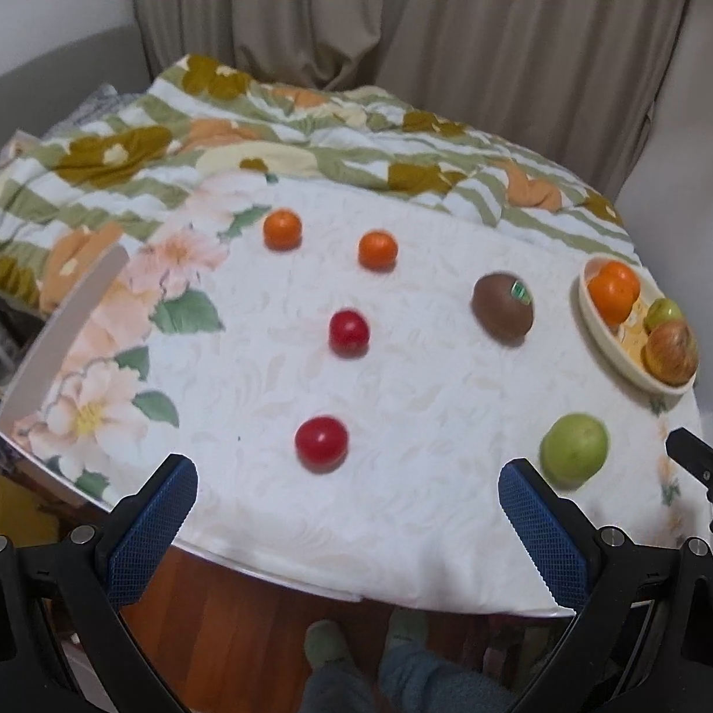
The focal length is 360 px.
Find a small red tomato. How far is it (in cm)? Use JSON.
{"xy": [321, 440], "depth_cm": 20.9}
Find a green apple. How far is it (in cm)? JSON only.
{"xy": [573, 450], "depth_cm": 20.8}
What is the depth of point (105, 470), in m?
0.19
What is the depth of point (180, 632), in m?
0.66
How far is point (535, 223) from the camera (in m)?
0.79
